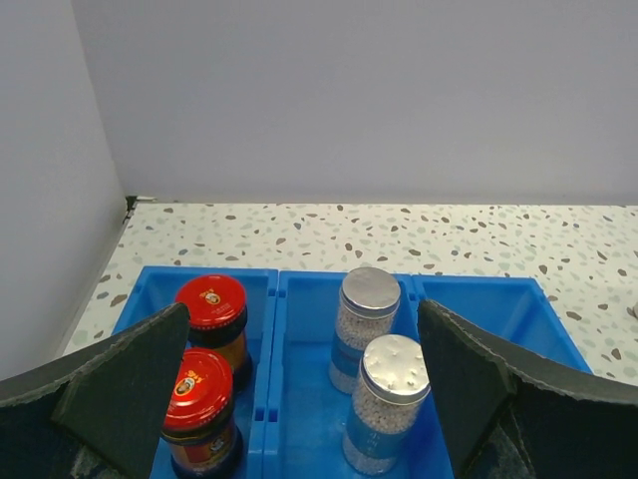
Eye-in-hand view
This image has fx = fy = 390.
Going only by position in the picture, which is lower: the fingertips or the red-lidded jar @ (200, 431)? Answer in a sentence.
The red-lidded jar @ (200, 431) is lower in the picture.
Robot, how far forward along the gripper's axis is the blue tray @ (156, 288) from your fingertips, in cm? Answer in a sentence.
The forward offset of the blue tray @ (156, 288) from the gripper's fingertips along the gripper's axis is 17.1 cm.
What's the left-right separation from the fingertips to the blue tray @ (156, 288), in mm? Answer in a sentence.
The left/right gap between the gripper fingers and the blue tray @ (156, 288) measures 180 mm left.
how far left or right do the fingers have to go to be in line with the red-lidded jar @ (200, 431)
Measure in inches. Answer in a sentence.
Measured left/right from the fingertips, the red-lidded jar @ (200, 431) sits 3.3 in left.
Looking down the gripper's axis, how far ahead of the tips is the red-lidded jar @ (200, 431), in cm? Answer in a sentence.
The approach-axis offset between the TCP and the red-lidded jar @ (200, 431) is 0.7 cm.
